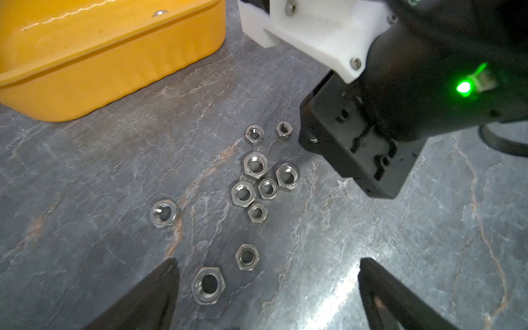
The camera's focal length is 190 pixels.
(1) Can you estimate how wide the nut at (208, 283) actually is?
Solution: 1.0 in
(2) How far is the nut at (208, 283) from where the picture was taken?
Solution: 6.0 in
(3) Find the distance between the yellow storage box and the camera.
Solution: 5.5 in
